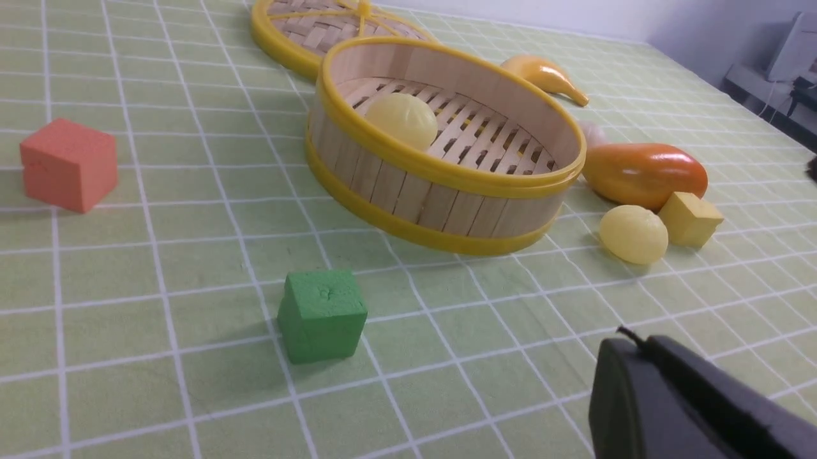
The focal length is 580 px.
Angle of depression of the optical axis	36 deg
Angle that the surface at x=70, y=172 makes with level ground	89 deg
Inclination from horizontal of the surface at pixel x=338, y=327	86 deg
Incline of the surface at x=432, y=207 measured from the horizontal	90 deg
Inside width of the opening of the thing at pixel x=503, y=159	0.206 m
